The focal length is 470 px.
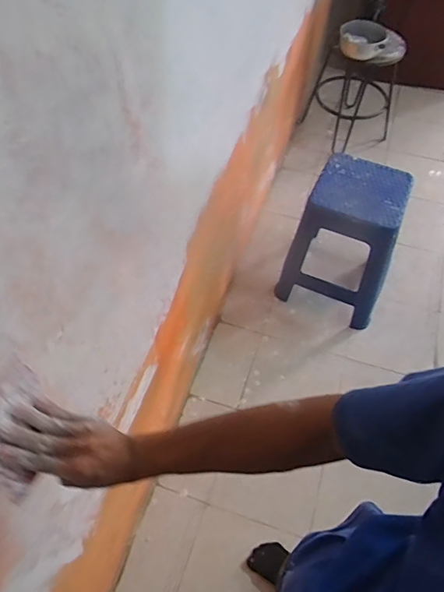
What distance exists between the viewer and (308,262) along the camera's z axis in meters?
1.89

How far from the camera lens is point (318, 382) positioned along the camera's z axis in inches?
62.54

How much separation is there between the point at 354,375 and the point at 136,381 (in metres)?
0.94

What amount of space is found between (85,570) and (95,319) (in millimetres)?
659

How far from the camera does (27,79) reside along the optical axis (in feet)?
1.28

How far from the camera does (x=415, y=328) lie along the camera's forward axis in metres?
1.73

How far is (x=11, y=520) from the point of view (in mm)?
582

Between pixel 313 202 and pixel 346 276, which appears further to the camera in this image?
pixel 346 276

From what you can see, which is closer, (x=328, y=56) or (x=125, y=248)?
(x=125, y=248)

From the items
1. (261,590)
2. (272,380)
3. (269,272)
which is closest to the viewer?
(261,590)

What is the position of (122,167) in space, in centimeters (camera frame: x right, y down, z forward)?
(-12.9, -16.6, 61.0)

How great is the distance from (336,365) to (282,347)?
197 millimetres

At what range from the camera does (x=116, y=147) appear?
57.5 centimetres

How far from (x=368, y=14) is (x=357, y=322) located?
1.11 m

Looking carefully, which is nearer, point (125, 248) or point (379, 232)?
point (125, 248)

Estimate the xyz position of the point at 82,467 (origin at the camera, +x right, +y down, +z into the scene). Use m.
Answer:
(-0.140, 0.173, 0.474)

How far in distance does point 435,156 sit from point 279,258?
118.1cm

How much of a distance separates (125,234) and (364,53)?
1.63 m

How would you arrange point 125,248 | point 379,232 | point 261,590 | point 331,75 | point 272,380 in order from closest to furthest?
1. point 125,248
2. point 261,590
3. point 379,232
4. point 272,380
5. point 331,75

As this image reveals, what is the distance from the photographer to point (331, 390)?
5.225 feet

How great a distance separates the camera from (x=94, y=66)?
1.550 feet

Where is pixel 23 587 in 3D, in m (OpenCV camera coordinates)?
(-0.286, 0.420, 0.677)

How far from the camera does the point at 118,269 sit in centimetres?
69.1
